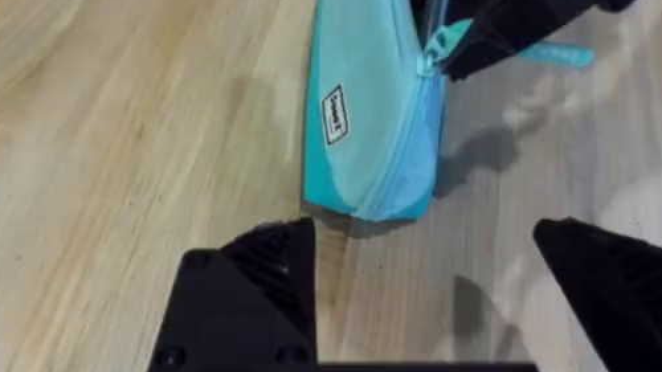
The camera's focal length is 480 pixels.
| nearest pick (point [31, 171], point [430, 119]) | point [430, 119] |
| nearest pick (point [57, 205], point [90, 40]) | point [57, 205] |
| nearest pick (point [95, 323], point [461, 221]) | point [95, 323] |
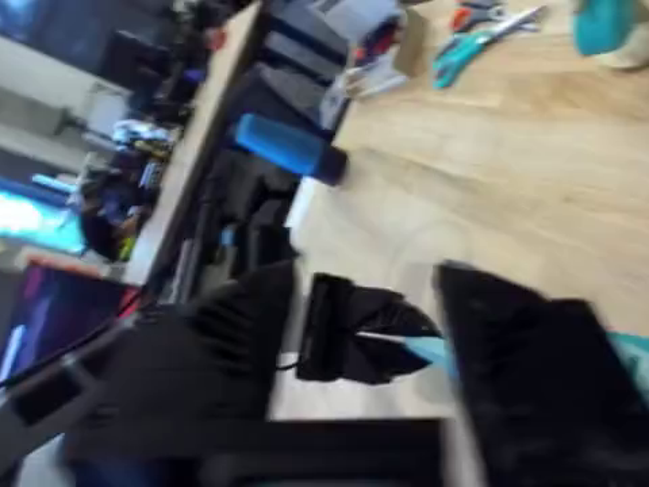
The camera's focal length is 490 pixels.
| nearest pick (point [238, 52], point [60, 336]) | point [60, 336] |
| nearest pick (point [296, 57], point [437, 146]) | point [437, 146] |
| nearest pick (point [477, 176], point [302, 244]) | point [477, 176] |
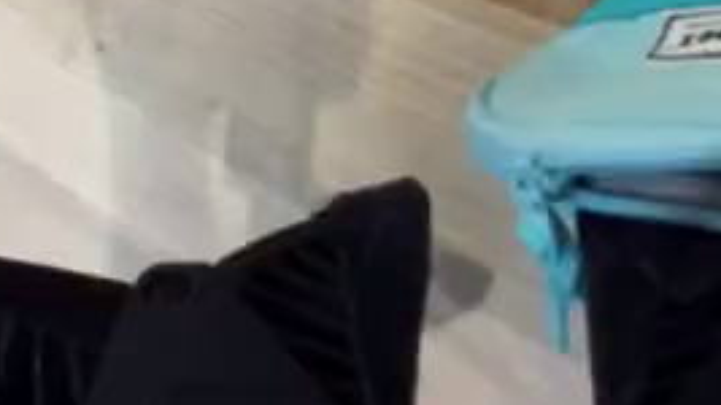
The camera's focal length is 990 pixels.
| nearest pick (point [527, 36], point [195, 130]) | point [527, 36] |
| nearest pick (point [58, 309], point [349, 120]) | point [58, 309] |
